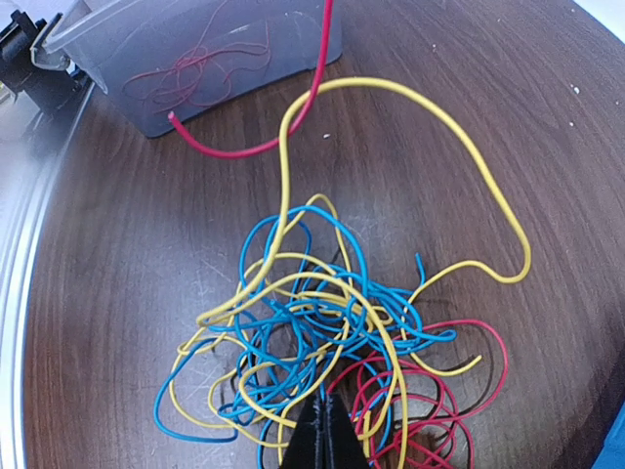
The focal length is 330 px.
Is pixel 493,112 more remote from the camera than pixel 63,33? Return a boolean. -> True
Tell me the distance from the viewpoint to pixel 166,316. Roughly is fine. -> About 0.19 metres
Need depth of pixel 515,360 from the camera. Roughly is fine. -> About 0.14 metres
is pixel 131,176 further away than 0.1 metres from cam
Return a boolean. -> True
camera to pixel 600,168 distance pls
Roughly is fine. -> About 0.18 metres
Depth of pixel 553,361 from the viewer? Roughly is fine. -> About 0.14 metres
